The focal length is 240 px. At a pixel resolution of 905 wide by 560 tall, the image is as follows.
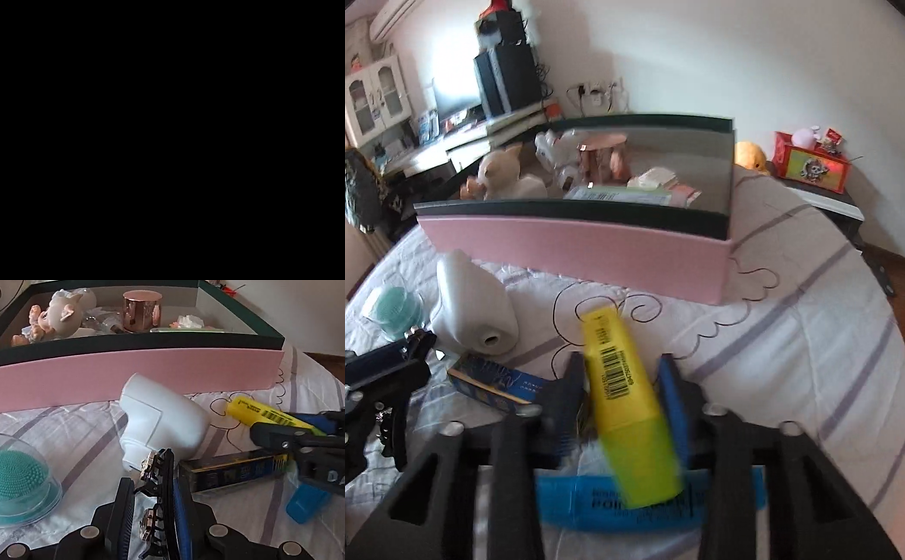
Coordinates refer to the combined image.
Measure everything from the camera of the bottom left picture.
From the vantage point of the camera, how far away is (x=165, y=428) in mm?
132

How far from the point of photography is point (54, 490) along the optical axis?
127 millimetres

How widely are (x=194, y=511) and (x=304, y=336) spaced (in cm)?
217.5

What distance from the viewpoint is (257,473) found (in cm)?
15.0

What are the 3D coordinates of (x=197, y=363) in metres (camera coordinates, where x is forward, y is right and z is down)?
(0.195, 0.021, -0.046)

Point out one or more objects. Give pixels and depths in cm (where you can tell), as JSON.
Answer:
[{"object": "copper cup", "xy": [143, 309], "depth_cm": 24.8}, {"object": "clear case", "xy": [10, 481]}, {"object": "black hair clip", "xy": [161, 537], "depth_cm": 10.3}, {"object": "doll", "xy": [54, 319], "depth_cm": 18.1}, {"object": "dark blue box", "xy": [234, 472], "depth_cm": 14.3}]

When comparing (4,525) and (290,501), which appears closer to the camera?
(4,525)

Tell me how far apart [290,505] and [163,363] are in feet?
0.46

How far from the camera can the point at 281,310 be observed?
1.55m

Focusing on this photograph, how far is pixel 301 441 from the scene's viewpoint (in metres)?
0.14

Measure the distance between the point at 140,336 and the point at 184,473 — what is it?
0.10m

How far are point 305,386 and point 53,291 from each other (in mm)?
371

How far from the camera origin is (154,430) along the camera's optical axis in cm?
13.2

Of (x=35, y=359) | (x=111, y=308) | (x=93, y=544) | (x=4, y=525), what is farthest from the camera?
(x=111, y=308)

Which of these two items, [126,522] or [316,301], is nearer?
[126,522]

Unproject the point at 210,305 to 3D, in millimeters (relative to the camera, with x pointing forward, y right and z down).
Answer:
(334, 59, -171)

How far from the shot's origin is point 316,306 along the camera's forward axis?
1.60 metres

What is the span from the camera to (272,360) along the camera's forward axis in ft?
0.70
